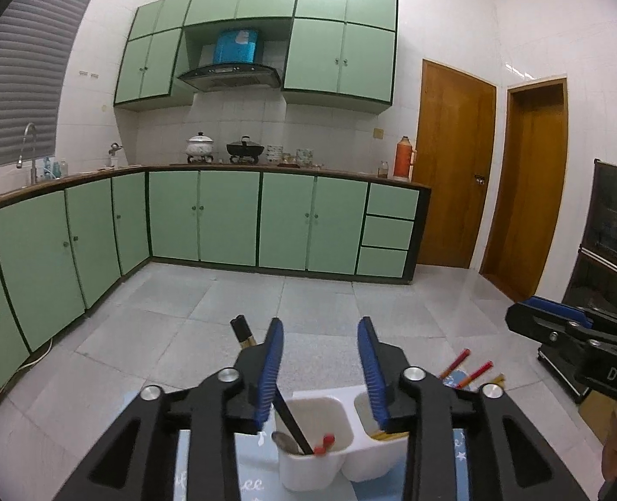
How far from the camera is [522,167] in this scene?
188.8 cm

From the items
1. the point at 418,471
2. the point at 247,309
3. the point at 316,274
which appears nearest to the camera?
the point at 418,471

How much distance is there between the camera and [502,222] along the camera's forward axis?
7.114 feet

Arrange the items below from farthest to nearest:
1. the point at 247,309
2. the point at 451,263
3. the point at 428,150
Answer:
the point at 451,263 → the point at 428,150 → the point at 247,309

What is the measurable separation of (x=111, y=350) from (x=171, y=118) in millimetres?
2080

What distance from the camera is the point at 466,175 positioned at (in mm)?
2209

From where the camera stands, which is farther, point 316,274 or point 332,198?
point 316,274

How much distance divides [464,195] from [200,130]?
2.61 metres

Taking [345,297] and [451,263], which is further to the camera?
[451,263]

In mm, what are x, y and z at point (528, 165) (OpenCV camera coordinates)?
(2099, -840, 1802)

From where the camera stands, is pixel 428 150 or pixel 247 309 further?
pixel 428 150

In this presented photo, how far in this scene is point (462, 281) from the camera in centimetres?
216.3

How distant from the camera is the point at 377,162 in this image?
7.211ft

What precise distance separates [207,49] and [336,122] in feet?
4.82

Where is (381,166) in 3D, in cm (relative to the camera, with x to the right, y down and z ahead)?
(51.7, -60.1, 178.3)

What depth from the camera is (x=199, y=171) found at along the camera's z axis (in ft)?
5.68

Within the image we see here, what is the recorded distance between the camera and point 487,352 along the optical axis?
1.20 meters

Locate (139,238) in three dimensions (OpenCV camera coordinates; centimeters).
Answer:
(-130.4, -10.0, 174.1)

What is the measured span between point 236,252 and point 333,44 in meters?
1.72

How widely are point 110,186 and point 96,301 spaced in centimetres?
73.9

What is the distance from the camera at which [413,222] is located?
5.969 feet

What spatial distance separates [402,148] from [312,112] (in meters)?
0.83

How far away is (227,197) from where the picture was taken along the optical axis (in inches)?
70.64
